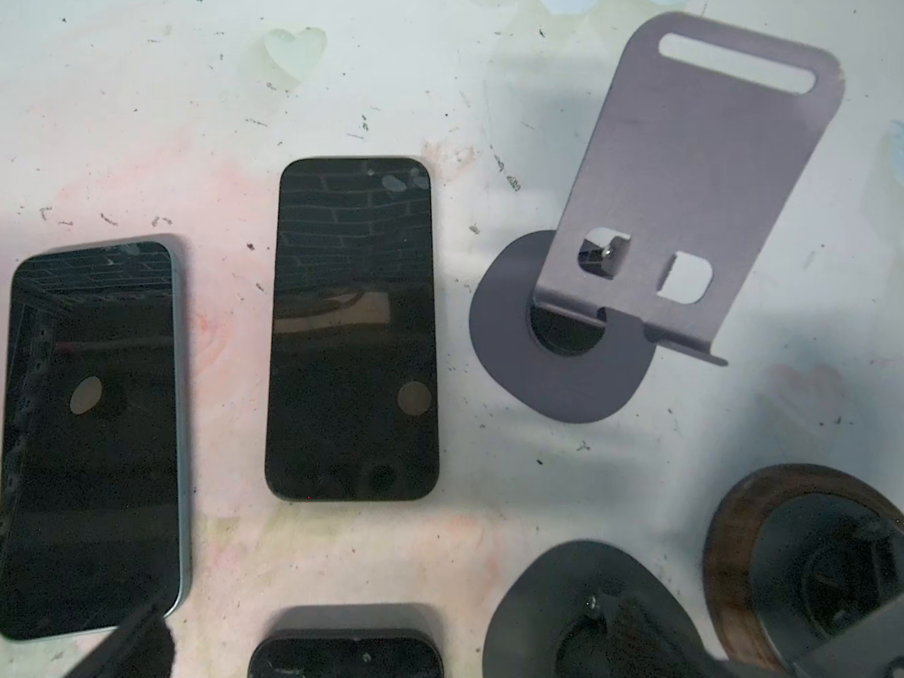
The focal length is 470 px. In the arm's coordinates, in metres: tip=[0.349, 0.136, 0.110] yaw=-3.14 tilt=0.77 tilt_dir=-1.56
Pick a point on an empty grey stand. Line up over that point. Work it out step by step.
Empty grey stand: at (678, 209)
Where the gripper would land: (380, 566)
Gap right in the picture ≈ 0.091 m
Gap up in the picture ≈ 0.102 m
Picture right, in the arm's axes = (cos(yaw), sin(yaw)) = (cos(-3.14), sin(-3.14)) = (-1.000, -0.002)
Picture up, in the arm's axes = (-sin(yaw), cos(yaw)) = (0.002, -1.000)
Move = gap right * picture right + gap up * picture up = 0.091 * (-1.000, -0.002) + 0.102 * (0.002, -1.000) = (-0.091, -0.102) m
Target = tip + move = (0.349, 0.136) + (-0.091, -0.102) = (0.258, 0.034) m
Distance to move = sqrt((-0.091)^2 + (-0.102)^2) = 0.137 m
Lined up already (within 0.02 m)? 0.137 >= 0.02, so no
